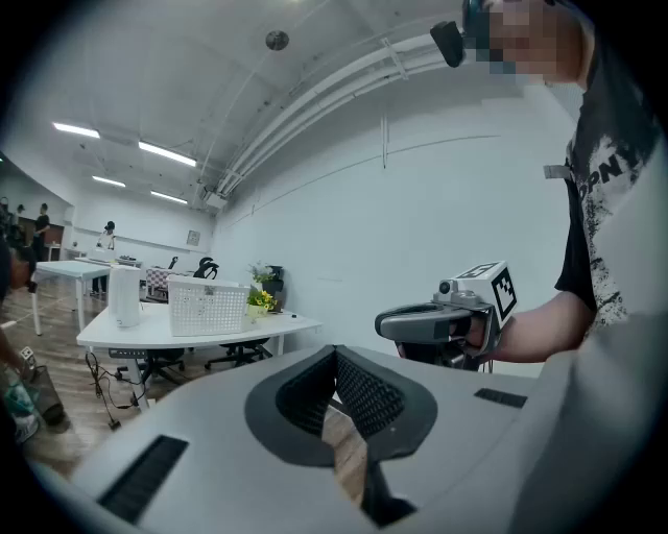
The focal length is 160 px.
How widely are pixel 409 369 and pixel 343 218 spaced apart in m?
1.36

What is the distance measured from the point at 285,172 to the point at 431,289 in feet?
8.13

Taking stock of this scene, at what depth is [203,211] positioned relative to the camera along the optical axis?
4.83 meters

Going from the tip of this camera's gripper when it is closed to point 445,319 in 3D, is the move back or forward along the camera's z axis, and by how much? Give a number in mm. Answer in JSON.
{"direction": "forward", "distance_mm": 33}

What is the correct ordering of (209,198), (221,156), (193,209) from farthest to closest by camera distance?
(193,209)
(209,198)
(221,156)

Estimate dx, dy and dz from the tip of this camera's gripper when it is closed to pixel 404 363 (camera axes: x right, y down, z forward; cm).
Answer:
(2.9, -0.5, -4.0)

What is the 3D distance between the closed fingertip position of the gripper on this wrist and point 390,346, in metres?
1.00

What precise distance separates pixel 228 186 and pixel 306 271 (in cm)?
320.0

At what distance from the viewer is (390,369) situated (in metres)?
0.07

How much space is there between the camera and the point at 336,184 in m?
1.45

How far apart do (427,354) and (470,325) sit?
2.78 inches

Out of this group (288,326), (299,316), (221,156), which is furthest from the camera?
(221,156)

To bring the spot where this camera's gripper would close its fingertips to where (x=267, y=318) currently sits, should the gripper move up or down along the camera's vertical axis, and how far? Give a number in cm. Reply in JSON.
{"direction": "down", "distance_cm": 27.0}

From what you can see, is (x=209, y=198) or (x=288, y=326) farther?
(x=209, y=198)

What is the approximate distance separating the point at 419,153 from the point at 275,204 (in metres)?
1.95

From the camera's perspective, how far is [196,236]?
4790 millimetres

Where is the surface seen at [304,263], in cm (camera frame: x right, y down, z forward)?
(-29.0, -5.7, 156.1)

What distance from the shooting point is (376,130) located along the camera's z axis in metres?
1.24

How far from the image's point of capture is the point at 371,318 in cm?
104.6

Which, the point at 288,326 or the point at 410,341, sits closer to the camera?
the point at 410,341

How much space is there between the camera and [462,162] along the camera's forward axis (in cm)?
76.9

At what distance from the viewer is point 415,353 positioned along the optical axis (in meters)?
0.19

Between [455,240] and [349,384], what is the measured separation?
1.03 m

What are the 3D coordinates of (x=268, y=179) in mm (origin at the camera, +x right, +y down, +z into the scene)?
(-1169, -1624, 2529)

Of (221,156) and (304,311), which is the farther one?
(221,156)

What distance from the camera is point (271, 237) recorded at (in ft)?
6.78

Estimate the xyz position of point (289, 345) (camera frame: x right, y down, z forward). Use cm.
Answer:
(-45.9, 81.2, 154.0)
